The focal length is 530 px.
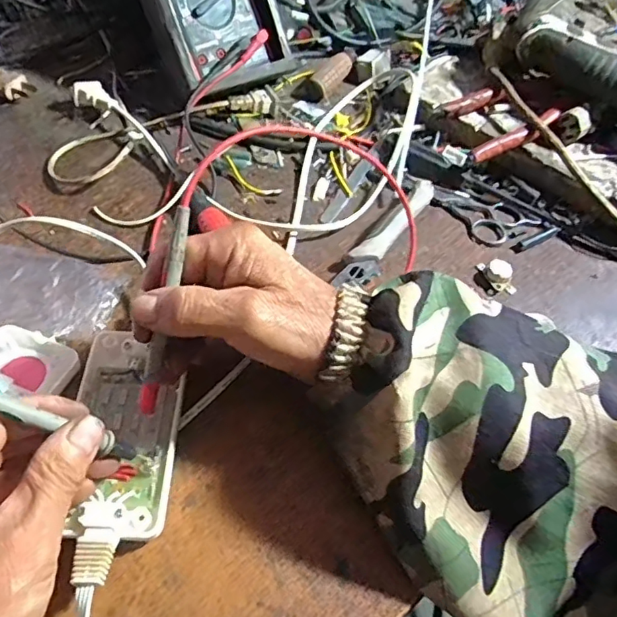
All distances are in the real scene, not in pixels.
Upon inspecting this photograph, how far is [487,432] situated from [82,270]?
286 mm

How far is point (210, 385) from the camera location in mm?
324

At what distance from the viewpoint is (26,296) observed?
35.6 centimetres

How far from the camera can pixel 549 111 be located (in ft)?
1.50

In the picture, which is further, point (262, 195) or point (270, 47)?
point (270, 47)

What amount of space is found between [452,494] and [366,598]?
0.228 ft

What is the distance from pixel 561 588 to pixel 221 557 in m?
0.18

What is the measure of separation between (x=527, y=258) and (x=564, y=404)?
17.7cm

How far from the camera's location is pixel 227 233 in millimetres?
272

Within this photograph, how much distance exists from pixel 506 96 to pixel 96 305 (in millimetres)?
373

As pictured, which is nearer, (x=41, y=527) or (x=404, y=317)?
(x=41, y=527)

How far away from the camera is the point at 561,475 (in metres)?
0.26

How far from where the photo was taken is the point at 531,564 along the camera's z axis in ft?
0.90

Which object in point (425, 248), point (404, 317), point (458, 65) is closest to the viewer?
point (404, 317)

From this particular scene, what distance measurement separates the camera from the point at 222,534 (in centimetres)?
27.9

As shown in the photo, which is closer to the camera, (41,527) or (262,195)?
(41,527)

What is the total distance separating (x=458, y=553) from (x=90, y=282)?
0.936 ft

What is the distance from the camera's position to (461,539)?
26.5 cm

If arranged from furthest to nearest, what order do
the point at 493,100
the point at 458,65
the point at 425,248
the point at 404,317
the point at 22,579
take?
the point at 458,65 → the point at 493,100 → the point at 425,248 → the point at 404,317 → the point at 22,579

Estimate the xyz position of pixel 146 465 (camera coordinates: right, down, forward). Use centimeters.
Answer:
(-9.0, 8.7, 28.5)

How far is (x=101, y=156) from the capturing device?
45.8 centimetres

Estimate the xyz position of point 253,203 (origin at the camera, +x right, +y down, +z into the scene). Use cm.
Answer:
(-4.5, -8.5, 43.3)

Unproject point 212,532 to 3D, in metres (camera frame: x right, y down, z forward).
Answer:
(-0.052, 0.122, 0.279)
